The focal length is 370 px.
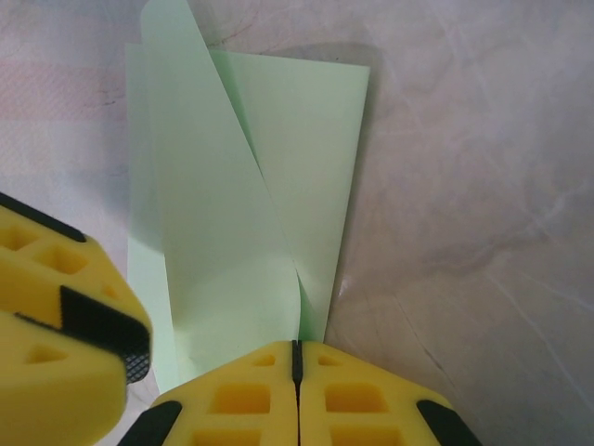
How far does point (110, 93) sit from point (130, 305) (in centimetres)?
8.8

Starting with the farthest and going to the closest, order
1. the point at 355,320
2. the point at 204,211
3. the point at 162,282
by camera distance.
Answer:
1. the point at 162,282
2. the point at 204,211
3. the point at 355,320

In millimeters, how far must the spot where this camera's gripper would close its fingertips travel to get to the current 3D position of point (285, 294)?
18

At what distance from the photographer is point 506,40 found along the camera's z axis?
0.055 m

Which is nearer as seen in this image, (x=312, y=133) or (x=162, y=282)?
(x=312, y=133)

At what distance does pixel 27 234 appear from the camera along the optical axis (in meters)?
0.090

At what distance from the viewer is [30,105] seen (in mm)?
191

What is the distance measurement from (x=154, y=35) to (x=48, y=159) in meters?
0.119

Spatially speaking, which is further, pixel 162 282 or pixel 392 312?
pixel 162 282

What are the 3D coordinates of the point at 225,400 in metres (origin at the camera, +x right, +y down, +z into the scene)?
(-0.013, 0.034, 0.071)

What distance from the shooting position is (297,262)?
0.089 meters

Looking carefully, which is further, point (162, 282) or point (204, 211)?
point (162, 282)

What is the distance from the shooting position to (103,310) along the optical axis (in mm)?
81

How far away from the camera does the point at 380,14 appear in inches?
2.60

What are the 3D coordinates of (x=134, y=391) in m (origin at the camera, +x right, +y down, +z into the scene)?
(-0.076, 0.080, 0.173)

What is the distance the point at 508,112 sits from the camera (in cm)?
5.6

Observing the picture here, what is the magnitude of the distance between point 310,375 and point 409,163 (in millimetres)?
45

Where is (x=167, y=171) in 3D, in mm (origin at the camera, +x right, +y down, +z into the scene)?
(-40, -17, 116)

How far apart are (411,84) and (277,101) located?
31mm

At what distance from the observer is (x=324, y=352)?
0.082 m

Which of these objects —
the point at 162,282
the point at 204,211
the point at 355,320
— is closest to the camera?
the point at 355,320

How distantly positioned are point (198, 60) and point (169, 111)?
19 millimetres

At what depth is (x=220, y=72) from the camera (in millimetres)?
94

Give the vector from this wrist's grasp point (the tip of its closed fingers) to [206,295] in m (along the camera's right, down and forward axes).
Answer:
(-0.028, -0.013, 0.022)

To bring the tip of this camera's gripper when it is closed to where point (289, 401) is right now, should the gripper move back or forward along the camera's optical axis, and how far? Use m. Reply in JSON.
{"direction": "back", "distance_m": 0.030}

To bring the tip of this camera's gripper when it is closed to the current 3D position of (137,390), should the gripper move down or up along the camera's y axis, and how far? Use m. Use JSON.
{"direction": "down", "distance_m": 0.043}

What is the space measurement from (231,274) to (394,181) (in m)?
0.056
